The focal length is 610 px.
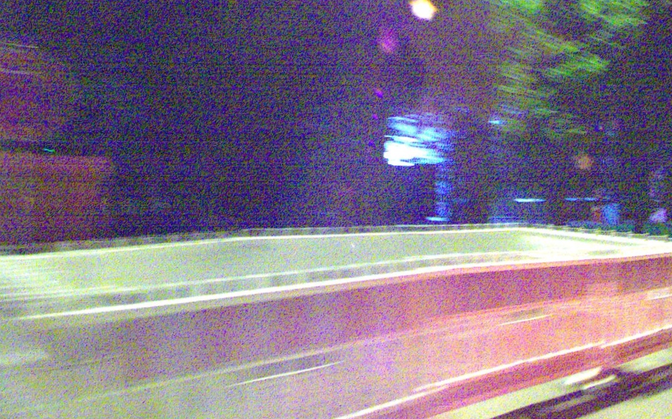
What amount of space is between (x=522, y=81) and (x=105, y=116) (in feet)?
22.0

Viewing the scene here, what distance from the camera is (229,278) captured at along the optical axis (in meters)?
5.24

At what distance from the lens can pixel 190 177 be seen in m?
8.70

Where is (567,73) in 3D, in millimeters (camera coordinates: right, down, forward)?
(3935, -2240, 10225)

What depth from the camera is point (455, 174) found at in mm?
11414

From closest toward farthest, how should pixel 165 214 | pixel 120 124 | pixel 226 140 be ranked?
1. pixel 226 140
2. pixel 120 124
3. pixel 165 214

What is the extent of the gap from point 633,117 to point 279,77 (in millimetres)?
9401

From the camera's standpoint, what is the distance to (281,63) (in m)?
7.40

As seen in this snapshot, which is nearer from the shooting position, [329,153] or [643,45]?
[329,153]

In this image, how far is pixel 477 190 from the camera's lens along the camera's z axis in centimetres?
1197

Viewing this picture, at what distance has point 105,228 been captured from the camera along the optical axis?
18231 millimetres

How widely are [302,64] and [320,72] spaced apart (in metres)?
0.26

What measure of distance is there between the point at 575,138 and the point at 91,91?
1617 centimetres

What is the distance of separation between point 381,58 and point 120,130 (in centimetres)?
362

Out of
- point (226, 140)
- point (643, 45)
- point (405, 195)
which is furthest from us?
point (405, 195)

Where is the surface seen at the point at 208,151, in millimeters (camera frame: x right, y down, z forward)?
(-1757, -774, 8511)

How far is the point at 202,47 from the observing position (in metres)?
7.12

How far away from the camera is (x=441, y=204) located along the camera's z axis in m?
13.4

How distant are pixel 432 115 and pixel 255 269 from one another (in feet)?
26.8

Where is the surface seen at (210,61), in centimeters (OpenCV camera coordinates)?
(-151, -171, 737)

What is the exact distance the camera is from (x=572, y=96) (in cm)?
1085

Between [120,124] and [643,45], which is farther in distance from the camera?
[643,45]
